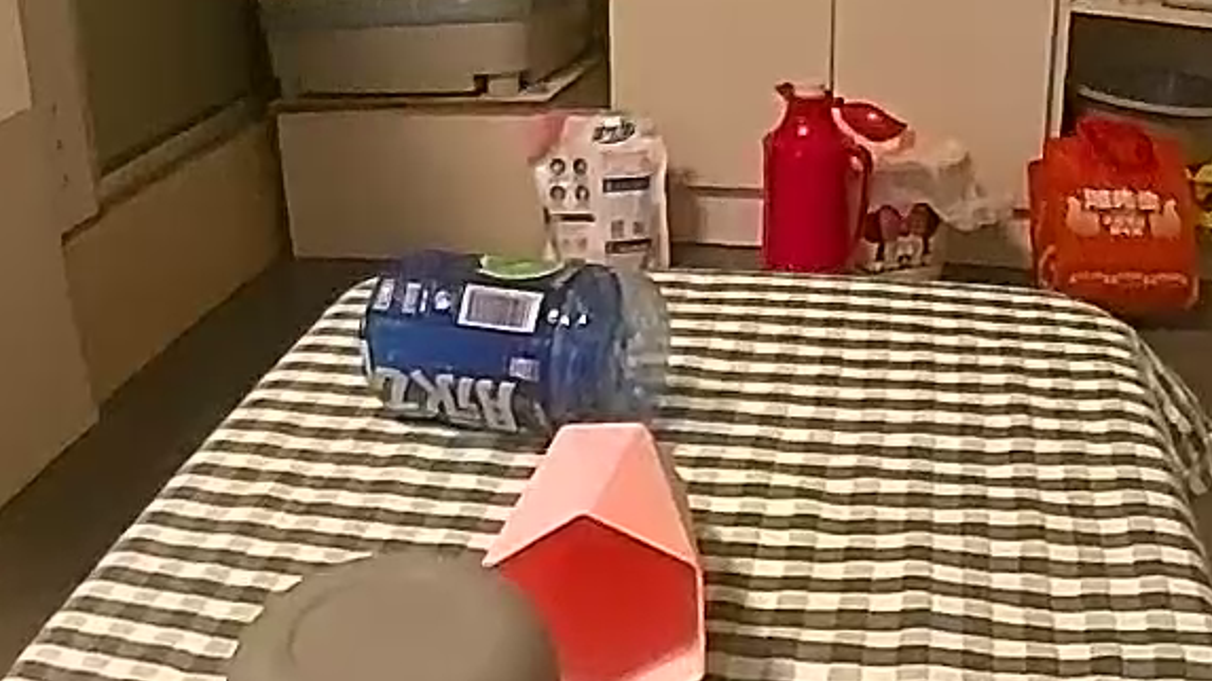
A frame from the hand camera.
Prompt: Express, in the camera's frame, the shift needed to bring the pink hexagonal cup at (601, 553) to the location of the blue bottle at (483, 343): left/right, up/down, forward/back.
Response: left 64mm, then up 75mm, then forward 134mm

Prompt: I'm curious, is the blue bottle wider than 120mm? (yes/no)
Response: no

